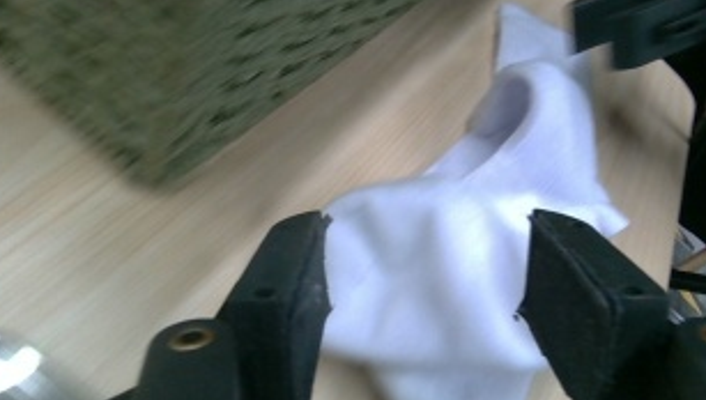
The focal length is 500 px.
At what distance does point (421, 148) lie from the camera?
214 millimetres

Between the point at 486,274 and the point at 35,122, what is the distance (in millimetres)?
138

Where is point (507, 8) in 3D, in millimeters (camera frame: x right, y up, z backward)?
(94, 117, -302)

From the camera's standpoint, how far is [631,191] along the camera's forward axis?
0.278 metres

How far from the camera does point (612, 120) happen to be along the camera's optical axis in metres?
0.309

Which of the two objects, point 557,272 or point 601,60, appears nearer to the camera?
point 557,272

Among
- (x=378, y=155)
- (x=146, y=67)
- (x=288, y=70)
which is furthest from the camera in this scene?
(x=378, y=155)

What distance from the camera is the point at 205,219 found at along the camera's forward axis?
6.08 inches

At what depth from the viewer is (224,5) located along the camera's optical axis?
10.5cm

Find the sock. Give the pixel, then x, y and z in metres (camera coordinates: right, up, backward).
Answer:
(444, 288), at (0.028, -0.026, -0.146)

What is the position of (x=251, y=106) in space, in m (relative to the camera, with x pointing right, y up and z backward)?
(-0.032, 0.030, -0.163)

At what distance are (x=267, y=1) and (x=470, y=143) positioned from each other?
0.420ft

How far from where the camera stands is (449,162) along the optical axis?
0.213 meters

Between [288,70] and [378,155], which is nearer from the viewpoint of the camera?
[288,70]

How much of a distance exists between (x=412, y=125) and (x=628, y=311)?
0.161 metres

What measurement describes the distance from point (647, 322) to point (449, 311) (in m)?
0.081

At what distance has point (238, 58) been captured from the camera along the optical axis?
131 mm

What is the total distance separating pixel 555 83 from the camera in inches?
8.05
